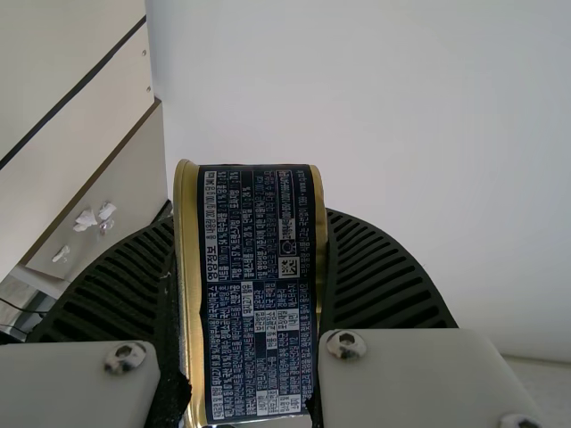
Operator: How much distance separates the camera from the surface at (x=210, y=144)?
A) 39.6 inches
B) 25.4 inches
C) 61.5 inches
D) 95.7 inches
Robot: A)
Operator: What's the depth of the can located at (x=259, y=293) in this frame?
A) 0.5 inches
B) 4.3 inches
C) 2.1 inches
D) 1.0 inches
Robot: B)
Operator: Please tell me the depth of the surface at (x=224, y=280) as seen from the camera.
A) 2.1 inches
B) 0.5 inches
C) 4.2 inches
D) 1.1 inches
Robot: C)
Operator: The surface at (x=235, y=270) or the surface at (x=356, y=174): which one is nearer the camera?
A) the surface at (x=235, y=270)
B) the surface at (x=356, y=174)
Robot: A)
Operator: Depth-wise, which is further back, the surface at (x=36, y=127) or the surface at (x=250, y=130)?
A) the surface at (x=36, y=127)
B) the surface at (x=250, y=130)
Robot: B)
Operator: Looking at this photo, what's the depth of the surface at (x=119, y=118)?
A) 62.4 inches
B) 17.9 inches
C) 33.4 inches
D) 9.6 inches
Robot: C)
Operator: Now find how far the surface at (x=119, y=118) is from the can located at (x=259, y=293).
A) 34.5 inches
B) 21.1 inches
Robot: A)
